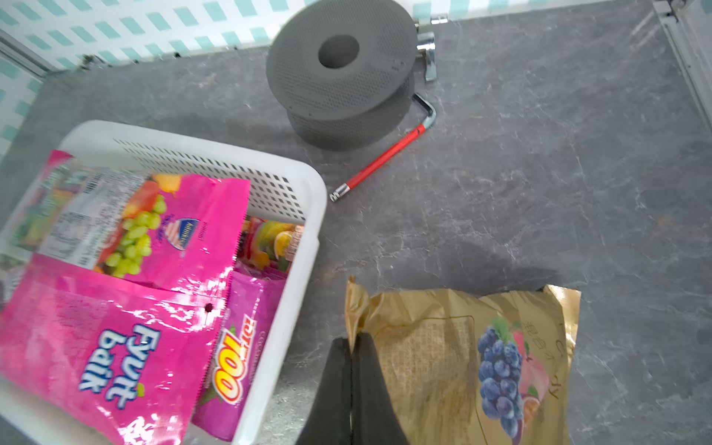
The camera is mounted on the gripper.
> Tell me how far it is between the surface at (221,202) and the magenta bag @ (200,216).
0.9 in
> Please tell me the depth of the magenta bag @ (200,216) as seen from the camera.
9.1 in
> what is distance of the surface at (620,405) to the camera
8.8 in
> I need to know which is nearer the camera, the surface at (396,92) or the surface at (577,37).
the surface at (396,92)
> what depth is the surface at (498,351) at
7.2 in
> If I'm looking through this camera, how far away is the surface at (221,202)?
9.3 in
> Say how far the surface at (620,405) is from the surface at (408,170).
11.6 in
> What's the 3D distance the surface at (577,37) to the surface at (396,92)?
11.3 in
